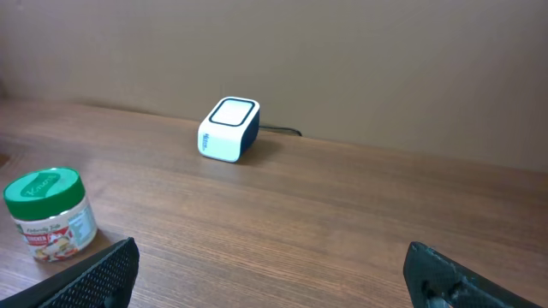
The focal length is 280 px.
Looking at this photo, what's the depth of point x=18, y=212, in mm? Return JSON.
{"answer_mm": 267}
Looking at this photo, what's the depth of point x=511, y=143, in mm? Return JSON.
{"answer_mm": 523}
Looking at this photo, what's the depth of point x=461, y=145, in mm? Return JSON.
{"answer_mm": 550}
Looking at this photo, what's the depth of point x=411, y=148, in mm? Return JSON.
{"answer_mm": 581}
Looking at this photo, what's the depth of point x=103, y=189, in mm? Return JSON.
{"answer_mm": 423}
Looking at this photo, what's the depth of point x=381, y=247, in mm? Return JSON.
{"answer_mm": 341}
